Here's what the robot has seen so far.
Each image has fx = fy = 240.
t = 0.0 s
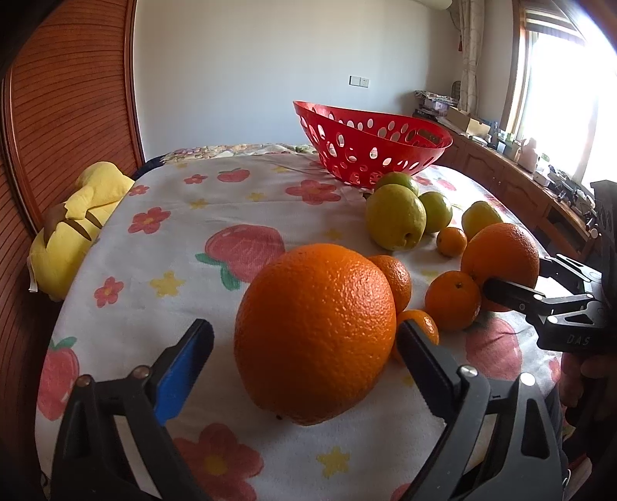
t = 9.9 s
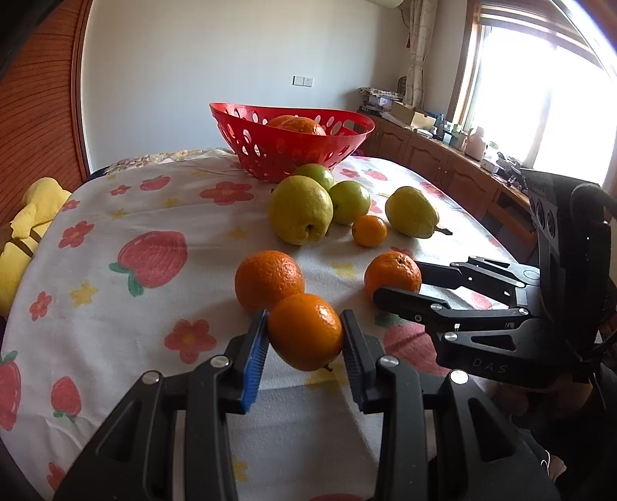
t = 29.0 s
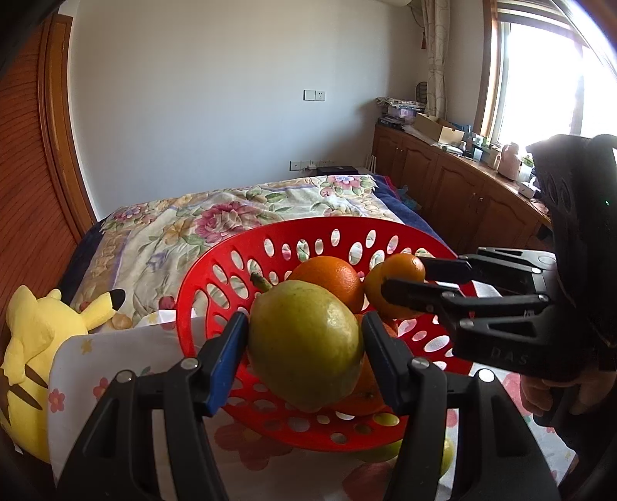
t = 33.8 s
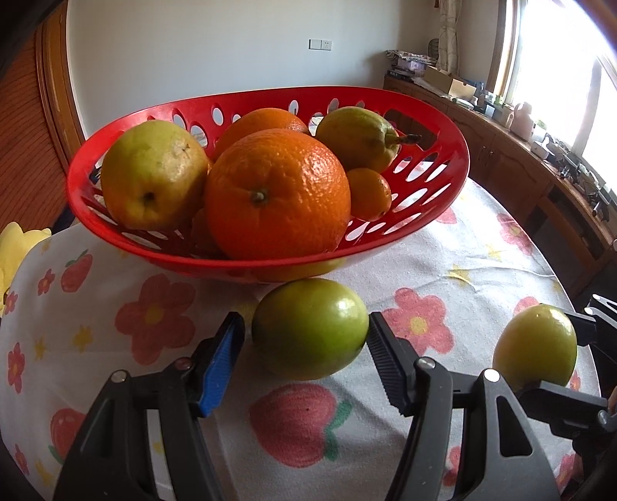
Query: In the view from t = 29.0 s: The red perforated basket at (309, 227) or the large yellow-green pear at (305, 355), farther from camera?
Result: That would be the red perforated basket.
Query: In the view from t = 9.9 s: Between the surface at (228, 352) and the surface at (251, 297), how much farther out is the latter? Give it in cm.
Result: Close to 5.0 cm.
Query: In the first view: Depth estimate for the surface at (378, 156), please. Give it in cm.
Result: It's 24.7 cm away.
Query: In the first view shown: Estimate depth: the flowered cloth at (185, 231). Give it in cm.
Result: 22.3 cm, roughly.
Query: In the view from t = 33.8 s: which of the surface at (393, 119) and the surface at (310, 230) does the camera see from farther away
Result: The more distant is the surface at (393, 119).
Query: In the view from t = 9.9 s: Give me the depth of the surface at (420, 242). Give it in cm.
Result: Its depth is about 26.5 cm.
